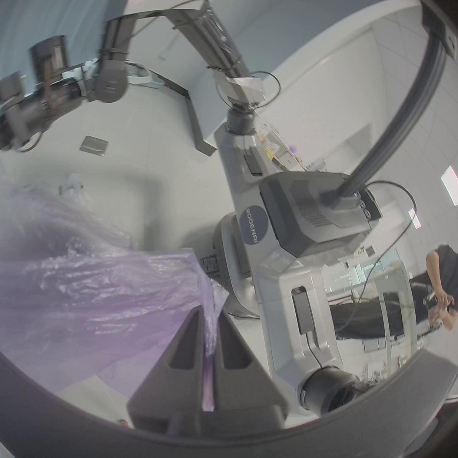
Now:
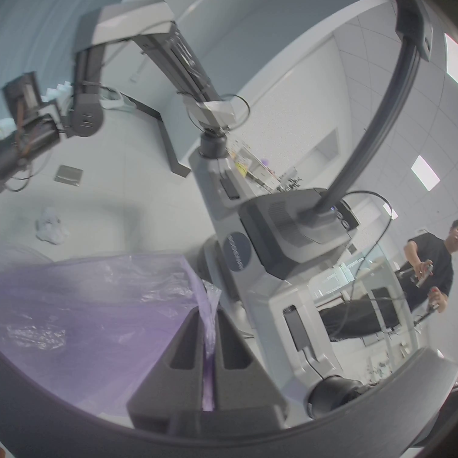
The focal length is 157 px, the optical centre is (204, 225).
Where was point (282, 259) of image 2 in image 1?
[298, 235]
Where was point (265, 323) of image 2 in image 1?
[273, 300]
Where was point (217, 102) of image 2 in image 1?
[247, 78]
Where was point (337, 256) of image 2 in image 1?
[355, 245]
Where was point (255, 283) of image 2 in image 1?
[268, 257]
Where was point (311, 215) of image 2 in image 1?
[333, 197]
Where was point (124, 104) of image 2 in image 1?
[152, 80]
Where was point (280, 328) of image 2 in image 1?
[287, 308]
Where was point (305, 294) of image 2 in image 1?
[316, 278]
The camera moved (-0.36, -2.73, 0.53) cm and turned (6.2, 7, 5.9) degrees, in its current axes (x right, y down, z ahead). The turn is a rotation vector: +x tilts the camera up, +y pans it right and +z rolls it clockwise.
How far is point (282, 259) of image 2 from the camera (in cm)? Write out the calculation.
In image 1: (298, 235)
Lens distortion: too large to triangulate
Estimated depth ≈ 23.3 cm
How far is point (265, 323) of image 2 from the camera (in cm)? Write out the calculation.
In image 1: (273, 300)
Lens distortion: too large to triangulate
Estimated depth ≈ 24.9 cm
